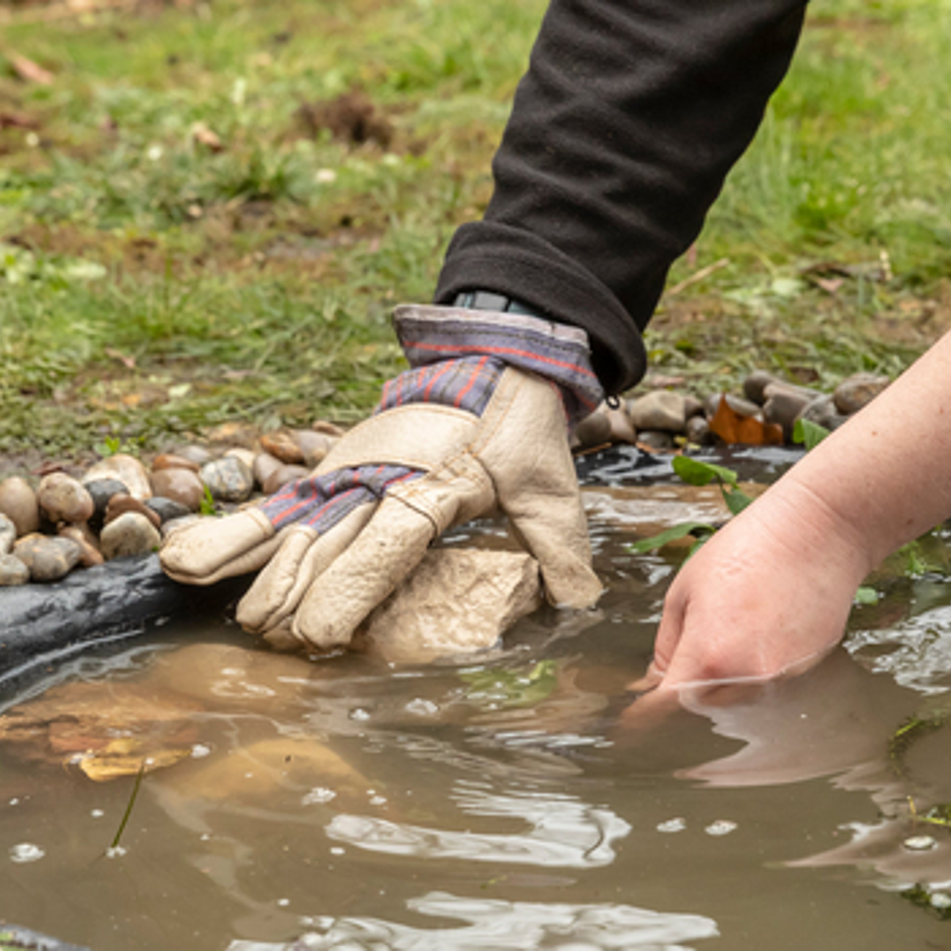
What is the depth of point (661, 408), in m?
2.488
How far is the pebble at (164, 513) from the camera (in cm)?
208.0
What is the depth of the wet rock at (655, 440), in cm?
249.4
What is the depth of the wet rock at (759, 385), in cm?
256.1
